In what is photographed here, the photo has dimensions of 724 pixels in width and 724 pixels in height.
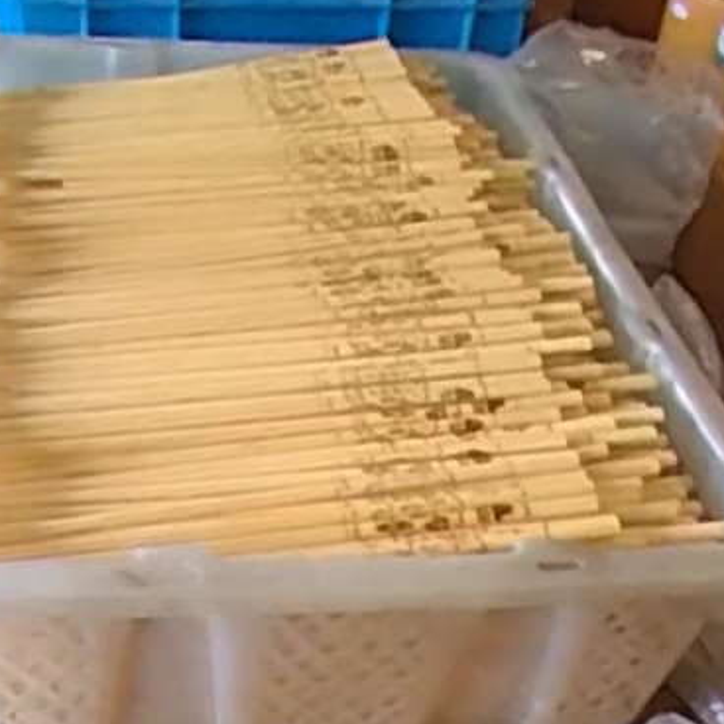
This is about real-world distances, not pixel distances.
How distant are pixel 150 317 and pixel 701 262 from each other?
1.530 feet

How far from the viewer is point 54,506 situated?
19.43 inches

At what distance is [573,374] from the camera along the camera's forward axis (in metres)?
0.555

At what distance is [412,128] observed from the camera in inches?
28.21

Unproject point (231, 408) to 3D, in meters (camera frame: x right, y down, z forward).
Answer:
(-0.056, 0.020, 0.527)

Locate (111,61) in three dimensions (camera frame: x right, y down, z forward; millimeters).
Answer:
(-166, -197, 824)

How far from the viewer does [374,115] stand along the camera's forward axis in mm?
734

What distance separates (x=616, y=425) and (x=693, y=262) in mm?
391

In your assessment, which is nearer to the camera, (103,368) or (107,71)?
(103,368)

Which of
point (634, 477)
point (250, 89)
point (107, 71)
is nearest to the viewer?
point (634, 477)

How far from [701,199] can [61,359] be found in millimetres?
466

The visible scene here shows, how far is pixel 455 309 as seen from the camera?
1.910ft

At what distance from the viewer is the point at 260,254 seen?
2.053ft

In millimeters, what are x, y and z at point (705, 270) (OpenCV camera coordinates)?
(239, -64, 893)

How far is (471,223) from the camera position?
0.655 metres

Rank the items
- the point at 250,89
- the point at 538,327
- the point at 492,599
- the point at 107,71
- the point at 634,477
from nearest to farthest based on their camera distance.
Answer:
the point at 492,599 → the point at 634,477 → the point at 538,327 → the point at 250,89 → the point at 107,71

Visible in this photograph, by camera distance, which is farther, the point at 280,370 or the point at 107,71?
the point at 107,71

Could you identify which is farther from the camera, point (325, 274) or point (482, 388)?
point (325, 274)

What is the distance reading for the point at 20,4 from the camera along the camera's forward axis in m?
0.927

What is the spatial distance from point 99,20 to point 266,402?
504 millimetres

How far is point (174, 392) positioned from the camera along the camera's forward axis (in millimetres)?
534

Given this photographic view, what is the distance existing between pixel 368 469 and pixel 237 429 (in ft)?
0.194

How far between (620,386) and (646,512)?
0.242ft
